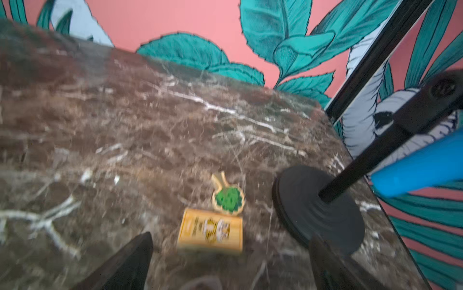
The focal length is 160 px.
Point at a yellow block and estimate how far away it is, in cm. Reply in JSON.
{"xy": [210, 231], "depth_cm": 15.6}
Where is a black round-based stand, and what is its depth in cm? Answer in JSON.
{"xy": [318, 213], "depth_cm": 19.8}
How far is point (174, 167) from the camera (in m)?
0.21
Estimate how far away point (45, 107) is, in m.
0.23
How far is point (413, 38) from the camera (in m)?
0.32
